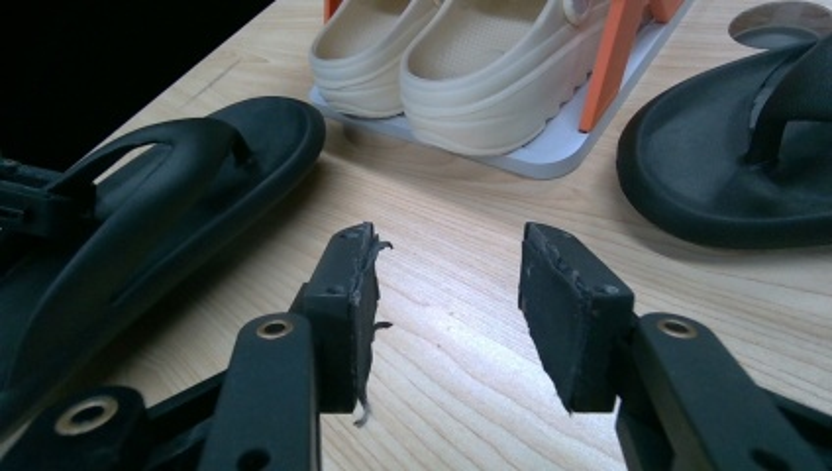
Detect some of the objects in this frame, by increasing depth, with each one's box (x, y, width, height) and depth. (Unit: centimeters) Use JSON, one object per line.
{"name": "black flip-flop", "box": [616, 35, 216, 214], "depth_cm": 19.3}
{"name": "black flip-flop", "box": [0, 96, 326, 338], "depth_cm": 20.3}

